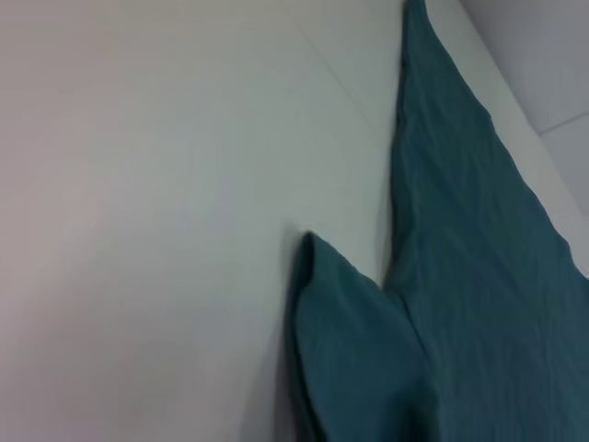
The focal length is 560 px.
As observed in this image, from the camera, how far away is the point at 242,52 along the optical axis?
0.282 metres

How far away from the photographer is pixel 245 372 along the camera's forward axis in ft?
0.648

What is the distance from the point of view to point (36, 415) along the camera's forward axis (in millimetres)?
136

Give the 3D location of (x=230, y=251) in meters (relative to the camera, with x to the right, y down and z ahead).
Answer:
(-0.022, 0.010, 0.216)

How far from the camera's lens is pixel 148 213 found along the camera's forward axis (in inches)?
7.47

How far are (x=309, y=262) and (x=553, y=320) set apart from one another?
0.420 m

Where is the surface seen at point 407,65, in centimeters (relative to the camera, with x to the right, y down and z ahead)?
(10.5, -14.1, 49.9)

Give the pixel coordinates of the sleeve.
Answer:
(354, 350)

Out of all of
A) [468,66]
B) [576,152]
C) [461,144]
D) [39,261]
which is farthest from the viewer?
[576,152]

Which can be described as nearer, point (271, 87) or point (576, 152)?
point (271, 87)

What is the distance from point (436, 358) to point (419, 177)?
148 mm

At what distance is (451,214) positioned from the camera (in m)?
0.443

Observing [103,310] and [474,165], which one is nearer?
[103,310]

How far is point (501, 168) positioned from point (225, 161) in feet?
1.608

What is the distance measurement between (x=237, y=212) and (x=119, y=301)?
0.244 feet

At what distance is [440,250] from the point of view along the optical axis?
1.290ft

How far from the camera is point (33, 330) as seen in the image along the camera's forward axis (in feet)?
0.471

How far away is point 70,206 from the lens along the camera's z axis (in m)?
0.166
